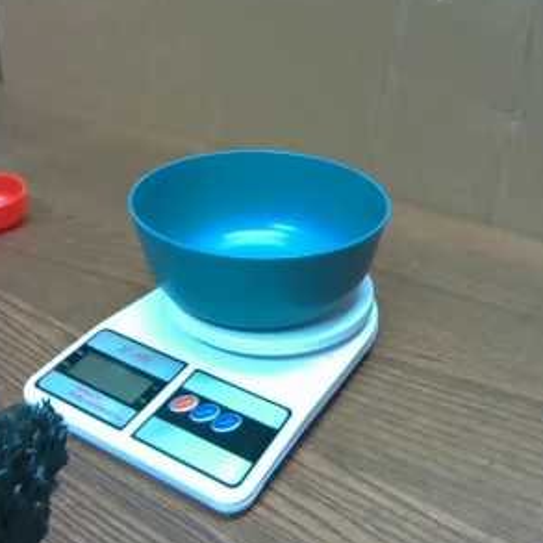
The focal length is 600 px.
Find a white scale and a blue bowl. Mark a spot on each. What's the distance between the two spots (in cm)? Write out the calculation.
White scale: pixel (197, 397), depth ~ 33.7 cm
Blue bowl: pixel (262, 221), depth ~ 47.2 cm
Gap across the image ~ 9.9 cm
Depth gap = 47.2 - 33.7 = 13.5 cm
Distance = sqrt(gap across the image**2 + depth gap**2) = sqrt(9.9**2 + 13.5**2) = 16.7 cm
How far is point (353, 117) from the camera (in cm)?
68.6
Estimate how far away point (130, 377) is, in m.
0.35
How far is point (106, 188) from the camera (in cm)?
62.9
